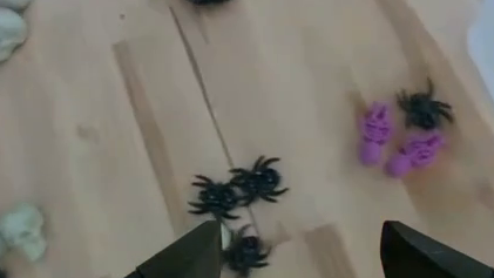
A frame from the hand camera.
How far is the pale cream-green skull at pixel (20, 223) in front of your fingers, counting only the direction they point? Around 9.3 centimetres
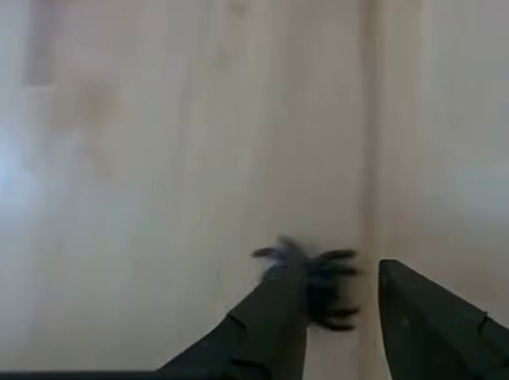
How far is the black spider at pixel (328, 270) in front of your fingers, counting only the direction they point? Around 1.5 centimetres
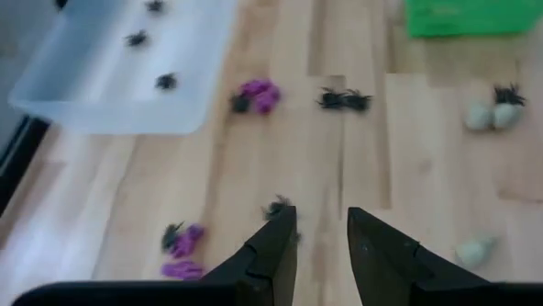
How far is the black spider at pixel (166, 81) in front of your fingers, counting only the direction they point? Around 27.6 centimetres
